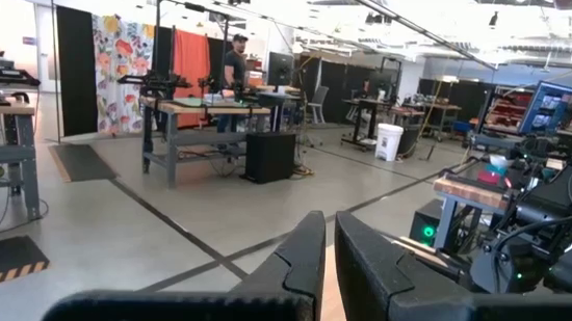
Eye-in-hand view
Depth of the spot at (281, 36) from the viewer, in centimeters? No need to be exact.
The camera is 597 cm from the spot at (281, 36).
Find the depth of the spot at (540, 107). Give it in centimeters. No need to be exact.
Its depth is about 260 cm.
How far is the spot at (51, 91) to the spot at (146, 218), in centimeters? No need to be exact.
I get 324 cm.
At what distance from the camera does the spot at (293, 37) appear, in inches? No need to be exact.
Roughly 237 in.
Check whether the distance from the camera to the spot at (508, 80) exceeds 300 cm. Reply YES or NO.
YES.
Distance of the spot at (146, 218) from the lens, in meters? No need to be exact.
I'd estimate 2.85 m.
